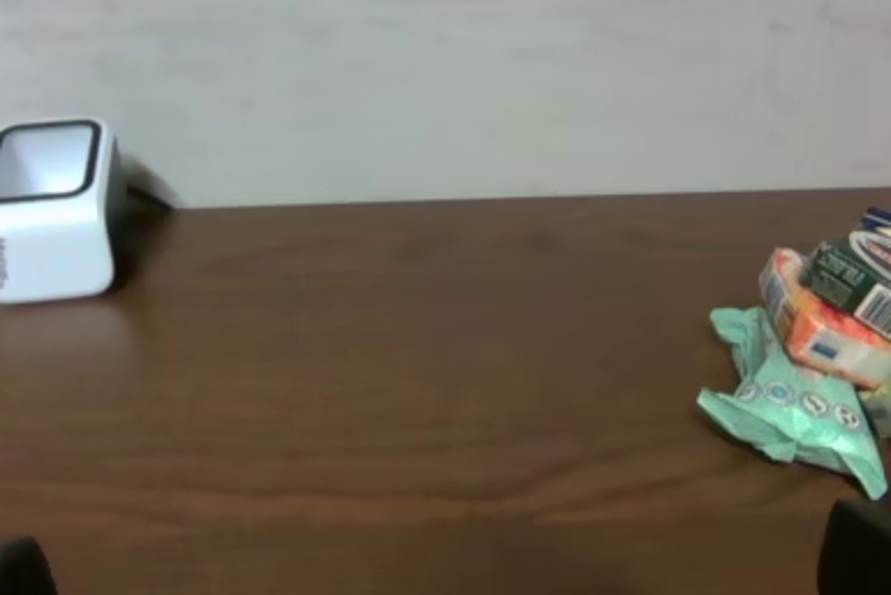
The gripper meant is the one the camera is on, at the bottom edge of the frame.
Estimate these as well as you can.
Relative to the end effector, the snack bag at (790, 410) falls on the right.
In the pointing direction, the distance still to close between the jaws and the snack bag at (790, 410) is 21.7 centimetres.
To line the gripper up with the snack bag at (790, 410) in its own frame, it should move 16.7 centimetres right and 10.8 centimetres down.
